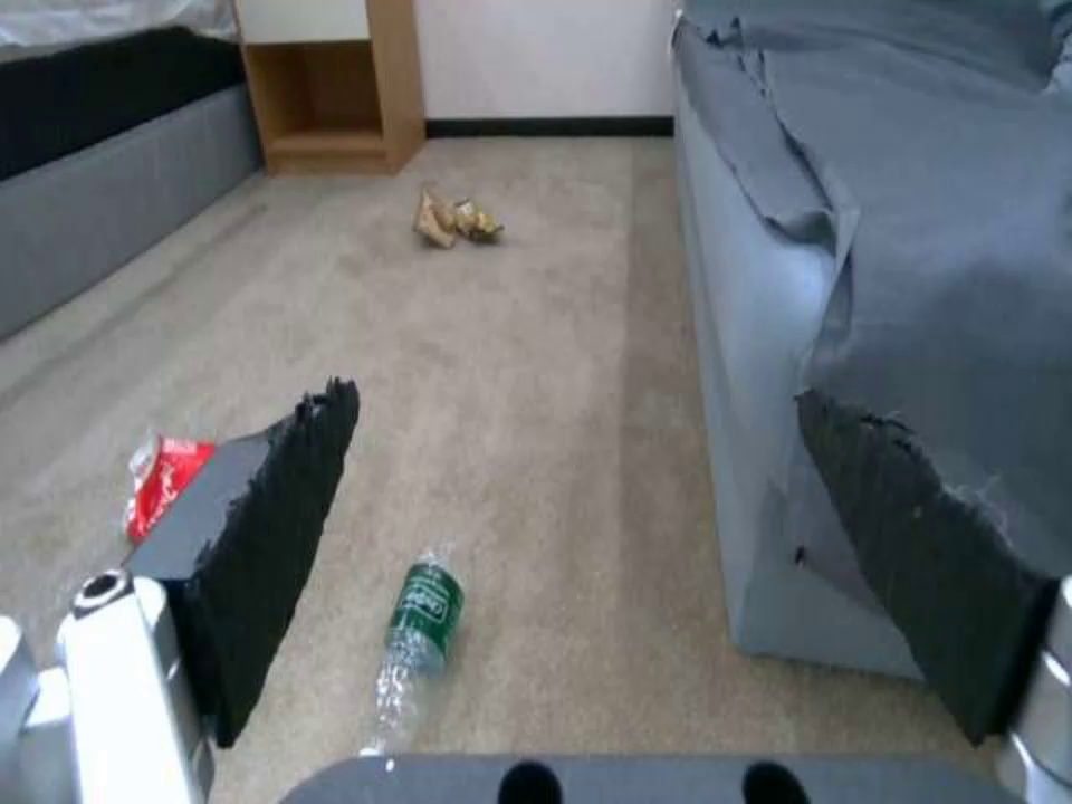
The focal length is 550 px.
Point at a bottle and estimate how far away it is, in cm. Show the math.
Location: (430, 604)
Edges: (385, 651), (445, 668)
Size in pixels = sqrt((445 - 385)^2 + (668 - 651)^2) = 62 px
True size ≈ 5.6 cm
Distance = focal length * true size / size in pixels = 550 * 5.6 / 62 = 49.7 cm
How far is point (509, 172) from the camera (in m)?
1.575
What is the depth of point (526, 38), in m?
1.700
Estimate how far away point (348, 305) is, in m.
1.053
